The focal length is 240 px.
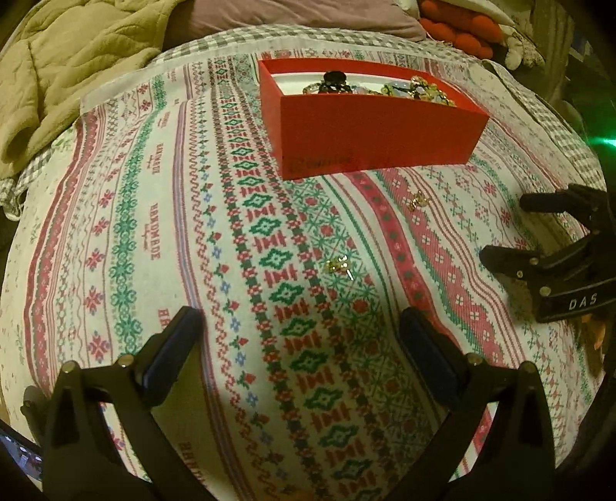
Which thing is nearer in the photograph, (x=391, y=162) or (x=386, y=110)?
(x=386, y=110)

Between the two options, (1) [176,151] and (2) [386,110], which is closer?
(2) [386,110]

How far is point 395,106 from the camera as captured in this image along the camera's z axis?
0.115 m

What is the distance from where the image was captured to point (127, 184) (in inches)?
5.68

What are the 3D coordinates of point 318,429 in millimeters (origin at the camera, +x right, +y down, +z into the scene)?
(8, 74, 72)

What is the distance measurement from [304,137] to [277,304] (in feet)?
0.294

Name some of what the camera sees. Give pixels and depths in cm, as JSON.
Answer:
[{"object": "bed", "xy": [161, 215], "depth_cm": 12.9}, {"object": "red box", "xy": [377, 130], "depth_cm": 12.9}]

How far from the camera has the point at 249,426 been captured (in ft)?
0.243

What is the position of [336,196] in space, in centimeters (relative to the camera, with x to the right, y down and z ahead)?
(2.3, -2.8, 13.9)

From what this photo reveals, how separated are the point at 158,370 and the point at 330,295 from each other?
0.080 meters

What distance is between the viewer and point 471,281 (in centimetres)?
11.3

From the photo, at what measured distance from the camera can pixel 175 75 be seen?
231mm

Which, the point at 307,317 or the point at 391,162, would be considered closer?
the point at 307,317

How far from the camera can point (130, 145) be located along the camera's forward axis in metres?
0.175

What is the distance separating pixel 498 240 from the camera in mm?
129

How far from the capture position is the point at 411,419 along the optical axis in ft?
0.240

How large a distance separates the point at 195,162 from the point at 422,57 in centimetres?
45.8

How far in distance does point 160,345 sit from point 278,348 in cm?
4.9
